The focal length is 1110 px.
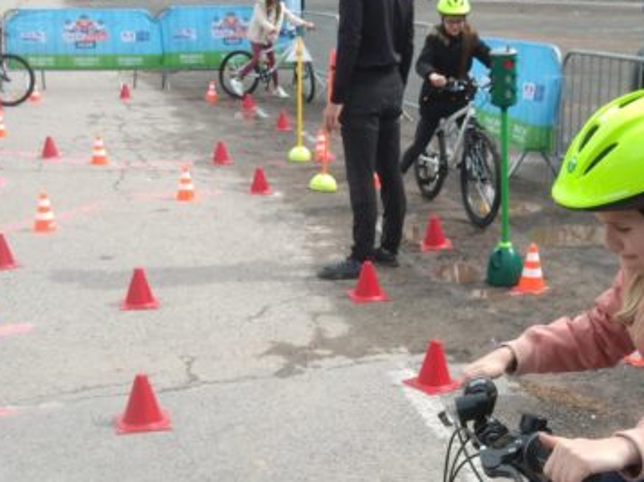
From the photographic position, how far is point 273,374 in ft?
19.0

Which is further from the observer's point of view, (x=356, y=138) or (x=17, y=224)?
(x=17, y=224)

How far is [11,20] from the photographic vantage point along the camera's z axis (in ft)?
61.0

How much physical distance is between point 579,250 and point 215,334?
3.22 meters

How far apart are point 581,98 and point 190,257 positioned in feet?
15.1

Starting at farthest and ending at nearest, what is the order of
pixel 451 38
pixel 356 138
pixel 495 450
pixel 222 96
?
pixel 222 96 > pixel 451 38 > pixel 356 138 > pixel 495 450

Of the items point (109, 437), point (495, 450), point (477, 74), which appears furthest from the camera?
point (477, 74)

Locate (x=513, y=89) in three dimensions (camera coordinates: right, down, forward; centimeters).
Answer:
(124, -99, 714)

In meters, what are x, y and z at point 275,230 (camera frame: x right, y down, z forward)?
(-0.38, -0.09, 9.13)

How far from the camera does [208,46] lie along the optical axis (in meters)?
19.7

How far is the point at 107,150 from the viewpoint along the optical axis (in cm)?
1309

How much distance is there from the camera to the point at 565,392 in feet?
17.8

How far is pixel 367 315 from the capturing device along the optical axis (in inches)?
267

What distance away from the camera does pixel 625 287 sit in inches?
95.2

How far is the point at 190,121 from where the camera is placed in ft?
51.5

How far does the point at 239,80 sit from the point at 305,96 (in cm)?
111

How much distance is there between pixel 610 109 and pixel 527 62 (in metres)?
8.95

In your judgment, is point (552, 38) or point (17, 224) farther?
point (552, 38)

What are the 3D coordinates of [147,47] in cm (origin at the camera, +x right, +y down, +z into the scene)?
(-303, -336, 1943)

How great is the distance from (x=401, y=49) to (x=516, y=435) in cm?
593

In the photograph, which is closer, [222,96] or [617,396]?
[617,396]

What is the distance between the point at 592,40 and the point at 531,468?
105ft

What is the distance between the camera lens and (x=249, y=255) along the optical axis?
829 centimetres
